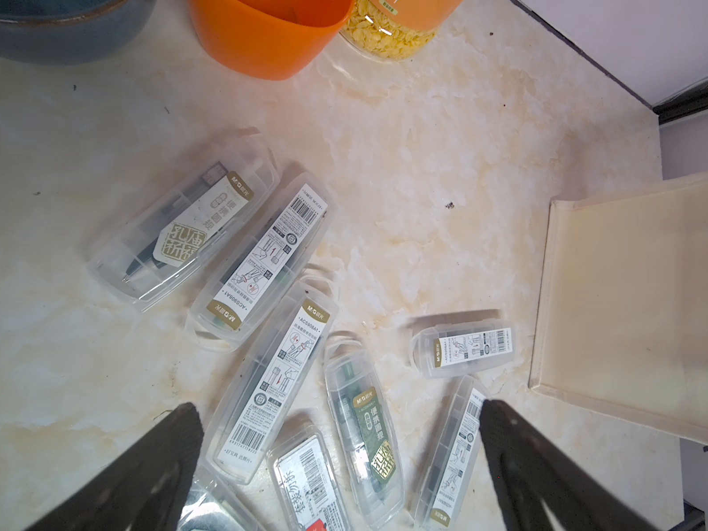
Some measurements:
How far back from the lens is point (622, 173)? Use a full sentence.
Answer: The range from the camera to point (622, 173) is 53.5 centimeters.
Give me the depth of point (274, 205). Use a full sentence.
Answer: From where the picture was taken, point (274, 205) is about 21.6 centimeters away.
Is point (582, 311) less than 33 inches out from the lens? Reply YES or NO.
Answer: YES.
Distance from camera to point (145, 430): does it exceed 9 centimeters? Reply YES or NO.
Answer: YES.
